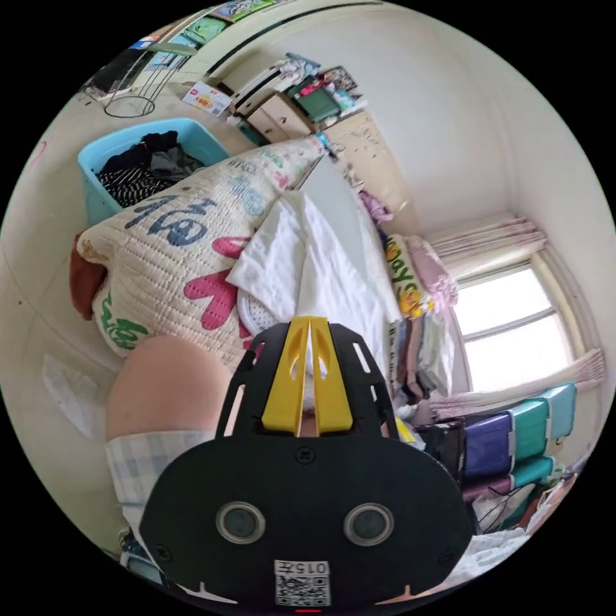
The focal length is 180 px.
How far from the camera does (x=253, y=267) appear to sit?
7.68 inches

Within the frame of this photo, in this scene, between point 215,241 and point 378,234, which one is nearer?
point 215,241

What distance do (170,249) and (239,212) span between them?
13.3cm

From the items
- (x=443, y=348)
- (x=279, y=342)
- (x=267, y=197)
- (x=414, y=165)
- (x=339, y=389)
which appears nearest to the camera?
(x=339, y=389)

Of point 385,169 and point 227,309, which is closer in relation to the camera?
point 227,309

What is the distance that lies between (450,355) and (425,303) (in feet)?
2.25

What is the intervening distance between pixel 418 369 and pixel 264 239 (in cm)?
80.9

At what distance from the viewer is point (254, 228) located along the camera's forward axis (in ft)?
0.85

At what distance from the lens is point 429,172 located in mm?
1532

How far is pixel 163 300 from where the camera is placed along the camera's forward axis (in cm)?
14.2

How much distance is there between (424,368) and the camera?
696 mm

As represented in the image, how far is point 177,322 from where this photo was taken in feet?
0.52

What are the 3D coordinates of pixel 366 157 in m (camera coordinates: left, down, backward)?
(-0.641, -1.769, -1.517)

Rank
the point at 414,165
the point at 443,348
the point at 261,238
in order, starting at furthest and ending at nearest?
the point at 414,165 → the point at 443,348 → the point at 261,238

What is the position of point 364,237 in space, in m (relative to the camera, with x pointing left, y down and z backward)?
(-0.353, -0.492, -1.072)

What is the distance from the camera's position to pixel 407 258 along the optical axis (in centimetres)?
157.4

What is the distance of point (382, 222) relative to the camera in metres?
2.15

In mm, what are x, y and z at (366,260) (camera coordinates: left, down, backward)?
(-284, -273, -865)

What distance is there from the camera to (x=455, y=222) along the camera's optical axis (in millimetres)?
1965

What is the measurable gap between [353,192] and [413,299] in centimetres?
115.3

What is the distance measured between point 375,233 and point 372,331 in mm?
1566

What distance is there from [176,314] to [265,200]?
0.846 feet

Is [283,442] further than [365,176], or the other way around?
[365,176]
